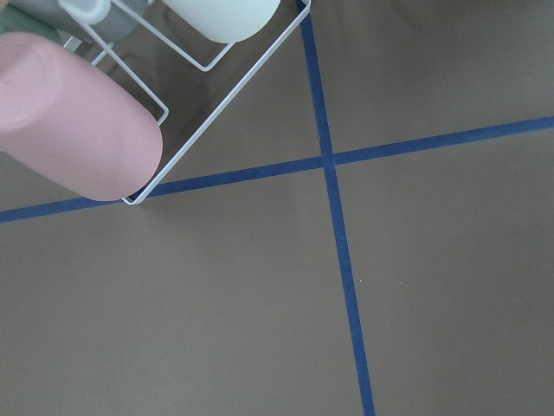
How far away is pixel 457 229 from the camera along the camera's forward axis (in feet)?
1.130

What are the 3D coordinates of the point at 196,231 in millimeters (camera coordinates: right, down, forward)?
(-70, 19, 352)

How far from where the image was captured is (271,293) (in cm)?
35.2

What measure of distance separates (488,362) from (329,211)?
0.629 ft

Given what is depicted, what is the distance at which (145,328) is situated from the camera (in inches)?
14.06

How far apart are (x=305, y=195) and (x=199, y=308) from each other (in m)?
0.136

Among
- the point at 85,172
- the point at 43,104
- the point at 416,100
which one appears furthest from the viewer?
the point at 416,100

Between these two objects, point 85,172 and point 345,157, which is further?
point 345,157

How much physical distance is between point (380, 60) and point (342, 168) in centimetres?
9.6

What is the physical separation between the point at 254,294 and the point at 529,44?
0.314 metres

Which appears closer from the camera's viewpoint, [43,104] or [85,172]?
[43,104]

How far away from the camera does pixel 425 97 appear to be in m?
0.340

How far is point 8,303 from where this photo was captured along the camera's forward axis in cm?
36.0

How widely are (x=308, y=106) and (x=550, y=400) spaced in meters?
0.333

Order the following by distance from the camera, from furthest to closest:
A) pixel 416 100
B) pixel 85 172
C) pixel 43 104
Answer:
pixel 416 100 → pixel 85 172 → pixel 43 104

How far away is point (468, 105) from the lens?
339 mm

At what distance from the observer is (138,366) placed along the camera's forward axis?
0.359 meters

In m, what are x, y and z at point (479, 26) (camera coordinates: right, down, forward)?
(0.169, -0.154, 0.335)

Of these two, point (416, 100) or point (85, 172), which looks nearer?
point (85, 172)

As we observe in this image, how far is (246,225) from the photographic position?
1.148ft

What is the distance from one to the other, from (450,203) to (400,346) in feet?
0.430

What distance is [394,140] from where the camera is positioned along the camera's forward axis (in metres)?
0.343

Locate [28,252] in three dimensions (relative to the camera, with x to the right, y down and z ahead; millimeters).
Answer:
(-221, 37, 357)
